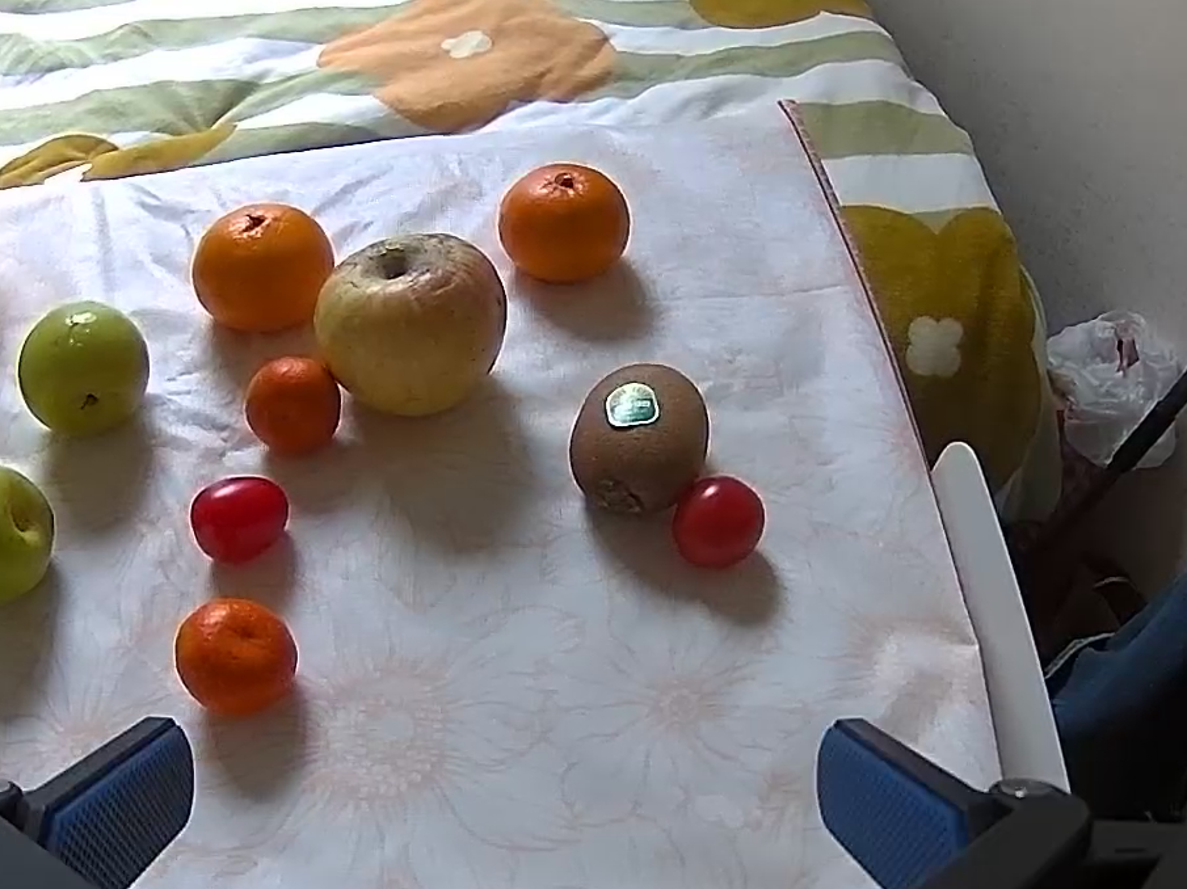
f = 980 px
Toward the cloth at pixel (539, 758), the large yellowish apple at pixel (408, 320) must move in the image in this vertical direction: down.
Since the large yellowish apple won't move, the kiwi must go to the left in the image to meet it.
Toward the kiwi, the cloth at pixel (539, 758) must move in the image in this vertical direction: up.
